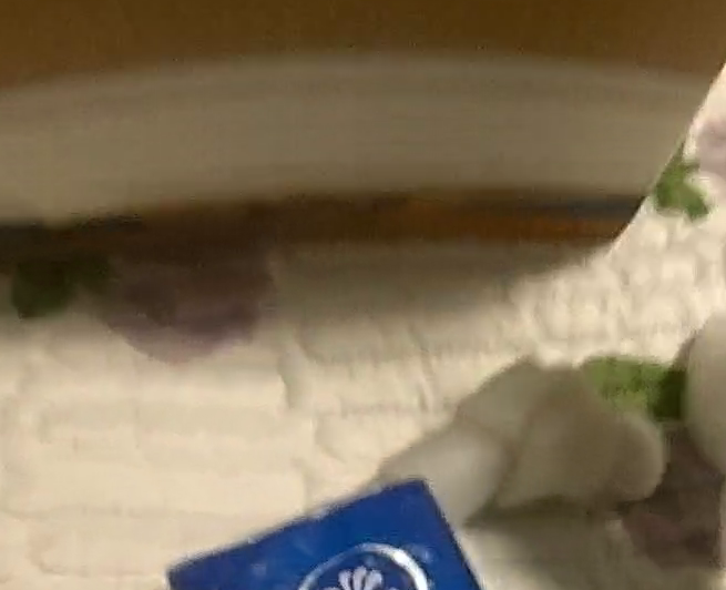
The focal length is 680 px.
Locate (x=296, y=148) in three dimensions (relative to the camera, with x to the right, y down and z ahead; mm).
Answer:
(-14, -32, 146)

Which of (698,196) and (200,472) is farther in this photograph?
(698,196)

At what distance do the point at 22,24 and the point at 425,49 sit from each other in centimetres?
7.5

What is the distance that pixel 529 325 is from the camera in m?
0.18

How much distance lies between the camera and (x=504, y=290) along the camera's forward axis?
0.600 feet

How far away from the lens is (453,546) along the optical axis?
0.365 ft

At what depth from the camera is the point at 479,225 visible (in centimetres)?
18.2

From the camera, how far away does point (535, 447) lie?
13.8 cm

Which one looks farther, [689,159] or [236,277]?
[689,159]

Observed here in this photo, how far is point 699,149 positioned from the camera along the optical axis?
21.5cm

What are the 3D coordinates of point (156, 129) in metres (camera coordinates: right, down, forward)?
(-0.041, -0.036, 0.135)

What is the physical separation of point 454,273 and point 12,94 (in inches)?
4.66

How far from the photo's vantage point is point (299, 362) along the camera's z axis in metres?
0.16

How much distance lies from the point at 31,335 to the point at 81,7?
83 millimetres

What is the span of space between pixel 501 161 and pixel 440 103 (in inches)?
0.99

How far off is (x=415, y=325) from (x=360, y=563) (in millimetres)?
79

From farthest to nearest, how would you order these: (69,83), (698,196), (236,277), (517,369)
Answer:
1. (698,196)
2. (236,277)
3. (517,369)
4. (69,83)

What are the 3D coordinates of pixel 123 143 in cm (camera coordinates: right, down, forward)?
(-4.9, -3.4, 13.6)

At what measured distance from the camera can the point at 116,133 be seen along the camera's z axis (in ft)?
0.44

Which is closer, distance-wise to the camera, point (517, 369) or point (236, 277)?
point (517, 369)

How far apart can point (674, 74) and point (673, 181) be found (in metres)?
0.08

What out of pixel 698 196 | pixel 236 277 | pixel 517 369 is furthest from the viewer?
pixel 698 196

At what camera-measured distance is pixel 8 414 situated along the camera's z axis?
0.436ft
